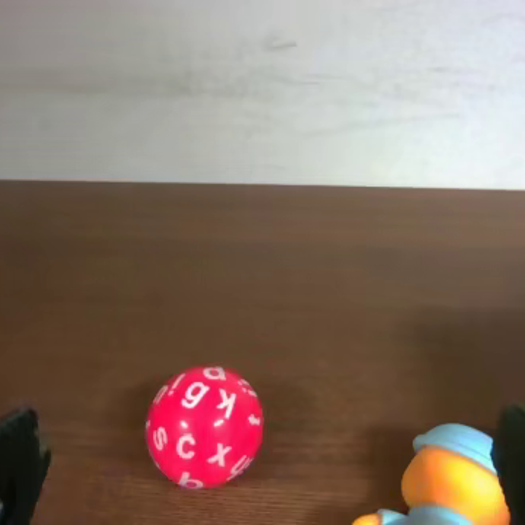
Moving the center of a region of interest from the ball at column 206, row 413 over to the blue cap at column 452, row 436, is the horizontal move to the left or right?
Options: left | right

right

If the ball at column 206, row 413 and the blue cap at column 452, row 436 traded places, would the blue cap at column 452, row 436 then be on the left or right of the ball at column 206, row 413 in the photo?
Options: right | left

left

